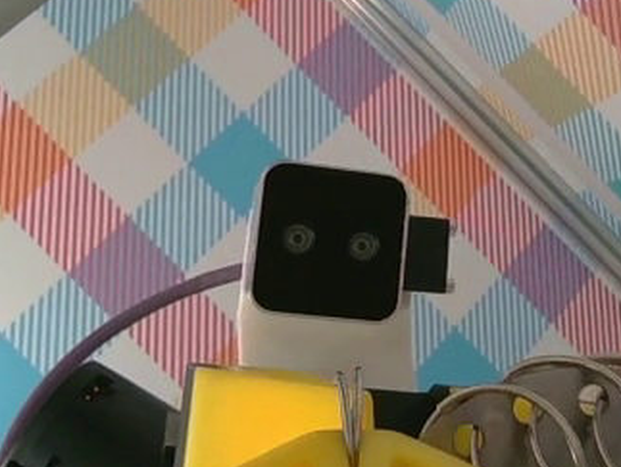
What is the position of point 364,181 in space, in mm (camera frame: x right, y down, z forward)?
(15, -15, 213)

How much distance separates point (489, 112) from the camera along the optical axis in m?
0.892

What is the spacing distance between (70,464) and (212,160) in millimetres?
628

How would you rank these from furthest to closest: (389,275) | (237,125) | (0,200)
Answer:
(237,125) → (0,200) → (389,275)

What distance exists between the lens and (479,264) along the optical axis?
894 mm

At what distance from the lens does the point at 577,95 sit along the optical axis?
0.753 meters

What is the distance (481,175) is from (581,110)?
17.2cm

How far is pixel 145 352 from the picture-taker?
81.8 cm

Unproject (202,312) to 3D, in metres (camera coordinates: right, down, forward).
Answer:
(-0.116, 0.085, 0.834)

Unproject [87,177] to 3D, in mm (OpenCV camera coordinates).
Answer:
(-242, -61, 830)

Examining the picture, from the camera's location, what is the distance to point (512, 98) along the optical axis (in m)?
0.844

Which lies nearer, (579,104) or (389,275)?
(389,275)

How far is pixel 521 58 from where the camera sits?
2.541ft

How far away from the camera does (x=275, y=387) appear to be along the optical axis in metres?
0.127

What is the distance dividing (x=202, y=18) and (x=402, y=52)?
0.239 m

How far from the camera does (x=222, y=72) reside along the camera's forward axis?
87.0 cm

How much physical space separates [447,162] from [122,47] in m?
0.402

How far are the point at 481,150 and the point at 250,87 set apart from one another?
28.9 cm

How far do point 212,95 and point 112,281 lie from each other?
23.6cm

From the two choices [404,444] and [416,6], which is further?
[416,6]

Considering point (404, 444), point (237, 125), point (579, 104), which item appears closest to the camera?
point (404, 444)

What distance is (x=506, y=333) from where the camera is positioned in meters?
0.889

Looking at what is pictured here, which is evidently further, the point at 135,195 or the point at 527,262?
the point at 527,262
